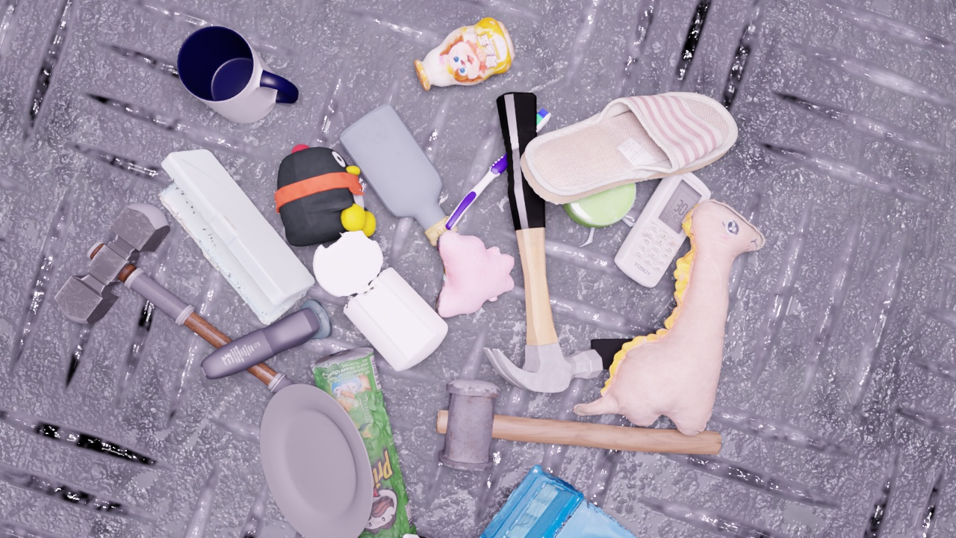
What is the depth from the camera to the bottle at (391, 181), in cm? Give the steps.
Opposite edges: (361, 117), (442, 233)
Actual span across the line of sight ~ 16.0 cm
Apparent span = sqrt((442 - 361)**2 + (233 - 117)**2) = 141 px
Focal length ~ 690 px
Depth = focal length * actual span / apparent span = 690 * 16.0 / 141 = 78.3 cm
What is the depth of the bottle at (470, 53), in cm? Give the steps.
Opposite edges: (417, 75), (511, 39)
Actual span across the line of sight ~ 11.3 cm
Apparent span = sqrt((511 - 417)**2 + (75 - 39)**2) = 101 px
Depth = focal length * actual span / apparent span = 690 * 11.3 / 101 = 77.2 cm
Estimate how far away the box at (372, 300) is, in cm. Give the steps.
Opposite edges: (321, 245), (422, 361)
Actual span across the line of sight ~ 16.6 cm
Apparent span = sqrt((422 - 321)**2 + (361 - 245)**2) = 154 px
Depth = focal length * actual span / apparent span = 690 * 16.6 / 154 = 74.4 cm
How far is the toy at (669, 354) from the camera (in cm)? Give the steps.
Opposite edges: (754, 225), (636, 424)
Actual span across the line of sight ~ 25.6 cm
Apparent span = sqrt((754 - 636)**2 + (424 - 225)**2) = 231 px
Depth = focal length * actual span / apparent span = 690 * 25.6 / 231 = 76.5 cm
